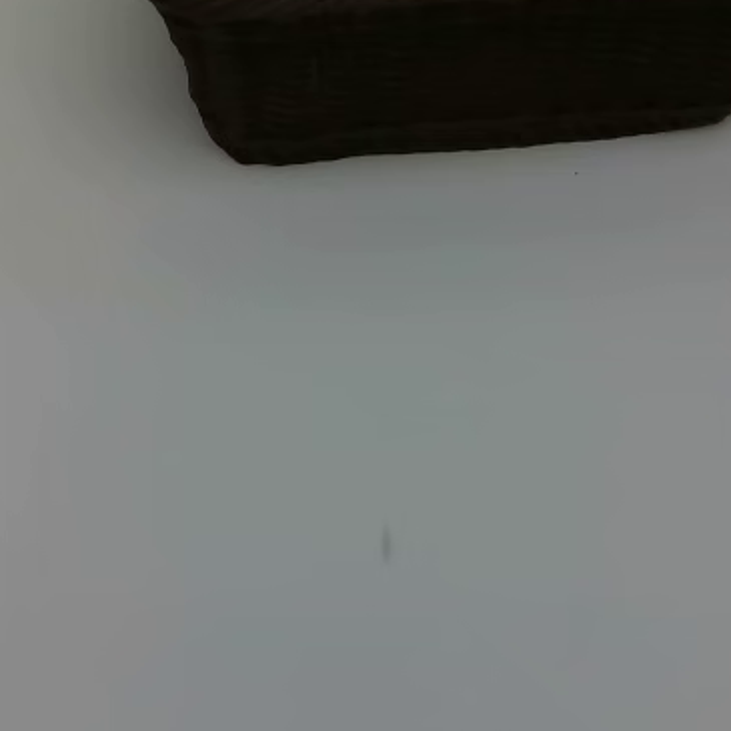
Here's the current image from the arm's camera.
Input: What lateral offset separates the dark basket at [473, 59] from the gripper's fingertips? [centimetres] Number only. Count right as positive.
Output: 5.8
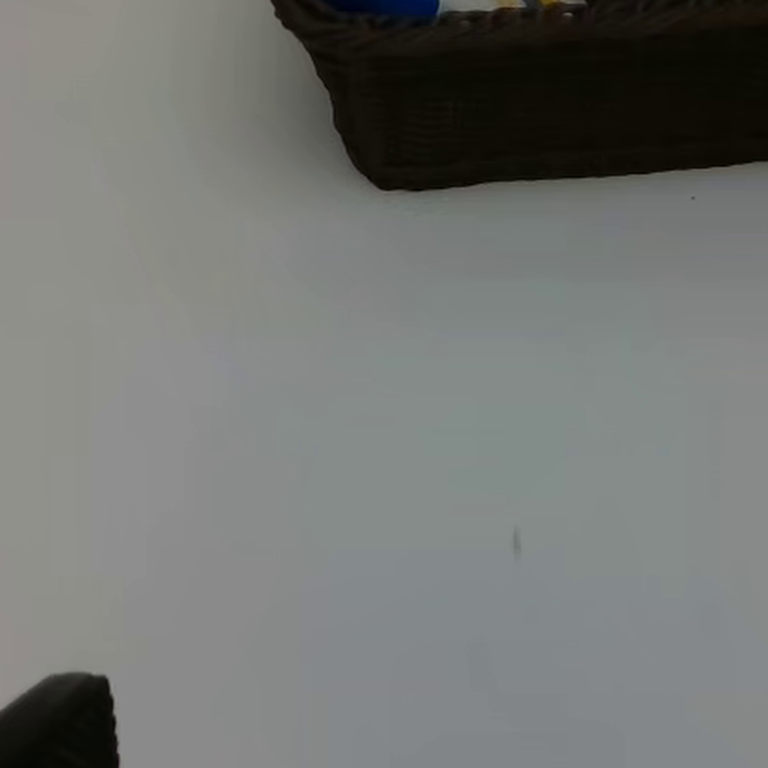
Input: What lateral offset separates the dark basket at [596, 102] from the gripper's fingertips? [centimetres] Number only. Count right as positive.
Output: 5.8
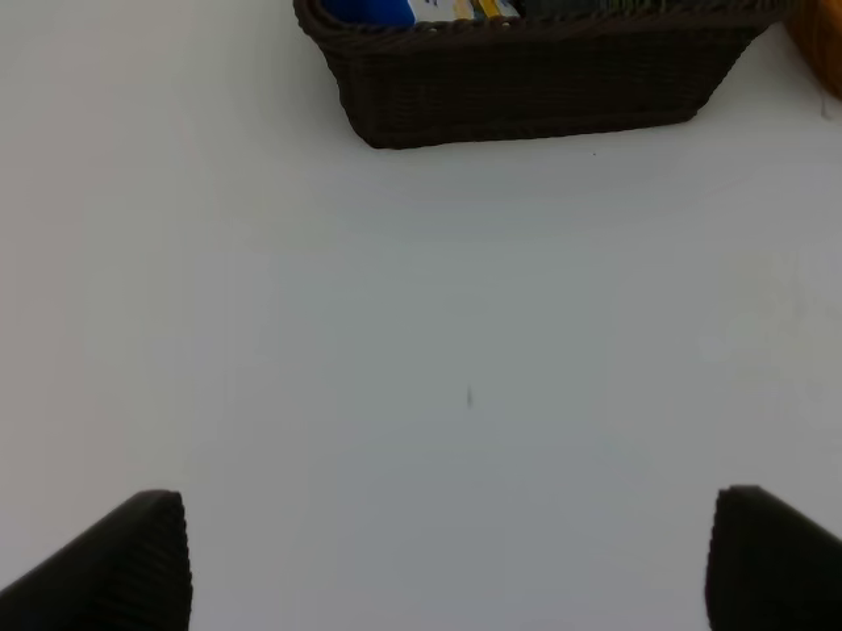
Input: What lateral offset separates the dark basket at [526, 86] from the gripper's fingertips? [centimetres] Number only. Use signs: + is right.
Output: 5.8
